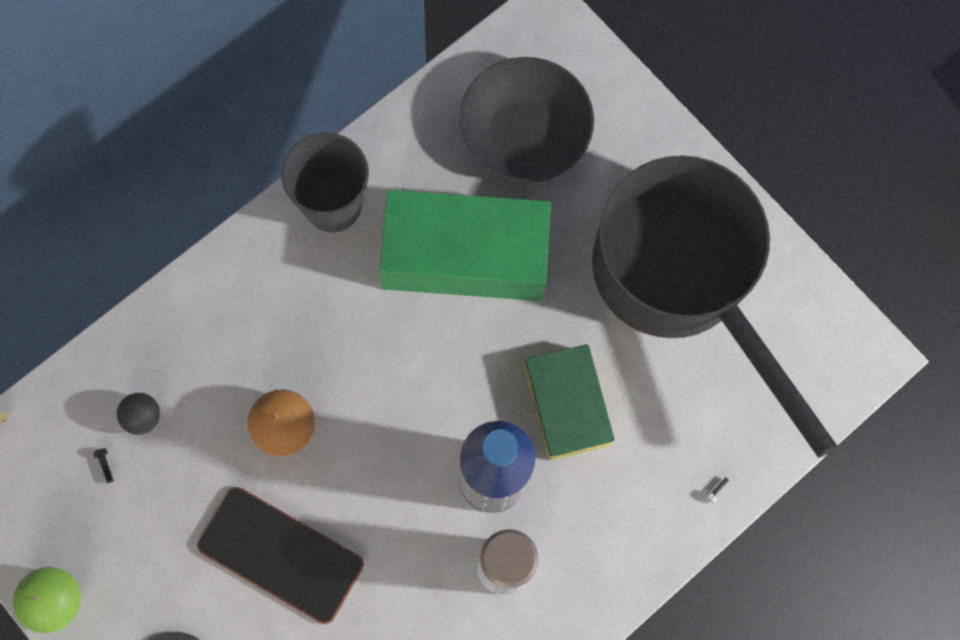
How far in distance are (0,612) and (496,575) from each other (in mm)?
1274

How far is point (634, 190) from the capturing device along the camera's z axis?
137.2 cm

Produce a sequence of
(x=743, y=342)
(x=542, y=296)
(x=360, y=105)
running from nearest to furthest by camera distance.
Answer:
(x=743, y=342)
(x=542, y=296)
(x=360, y=105)

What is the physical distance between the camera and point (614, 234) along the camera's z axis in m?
1.389

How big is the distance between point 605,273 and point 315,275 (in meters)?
0.306

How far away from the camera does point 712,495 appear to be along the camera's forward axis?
1312mm

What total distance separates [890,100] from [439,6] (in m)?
0.847

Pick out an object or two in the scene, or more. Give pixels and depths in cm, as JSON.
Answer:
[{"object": "phone", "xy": [280, 555], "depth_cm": 129.3}, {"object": "pot", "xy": [693, 264], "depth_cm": 138.2}]

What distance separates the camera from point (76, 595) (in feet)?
4.102

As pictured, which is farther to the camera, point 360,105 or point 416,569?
point 360,105

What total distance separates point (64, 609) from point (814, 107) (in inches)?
65.59

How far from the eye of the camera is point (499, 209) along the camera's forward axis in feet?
4.345

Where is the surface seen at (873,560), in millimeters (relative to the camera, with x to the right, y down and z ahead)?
(659, 403, 2187)

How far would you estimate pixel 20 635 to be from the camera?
212.4 centimetres

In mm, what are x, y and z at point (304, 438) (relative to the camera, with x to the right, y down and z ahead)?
(-173, 117, 1286)

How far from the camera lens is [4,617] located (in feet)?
6.988

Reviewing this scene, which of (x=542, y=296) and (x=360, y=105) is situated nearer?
(x=542, y=296)

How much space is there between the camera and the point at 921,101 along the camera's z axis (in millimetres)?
2396
